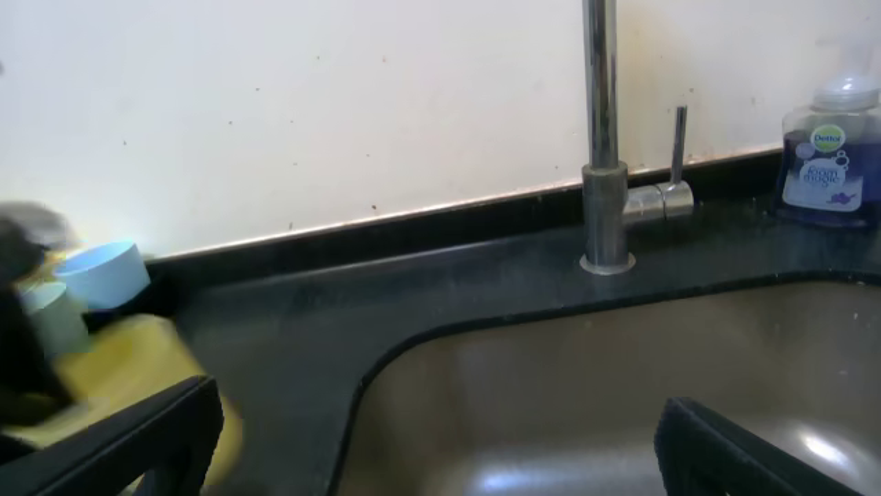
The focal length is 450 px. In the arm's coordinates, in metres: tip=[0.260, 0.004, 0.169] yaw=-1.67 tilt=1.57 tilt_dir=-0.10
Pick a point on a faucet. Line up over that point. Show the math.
Faucet: at (598, 138)
Where the gripper would land: below the picture
Offset right in the picture ≈ 0.118 m
Offset up in the picture ≈ 0.298 m
Picture right, in the arm's axes = (cos(yaw), sin(yaw)) = (cos(-1.67), sin(-1.67)) = (-0.099, -0.995)
Picture up, in the arm's axes = (-sin(yaw), cos(yaw)) = (0.995, -0.099)
Move = offset right × picture right + offset up × picture up = 0.118 × (-0.099, -0.995) + 0.298 × (0.995, -0.099) = (0.285, -0.147) m
Target = tip + move = (0.260, 0.004) + (0.285, -0.147) = (0.545, -0.143) m
Distance to move = √(0.285² + (-0.147)²) = 0.321 m
Lined up to begin with (within 0.02 m)? 0.321 ≥ 0.02, so no
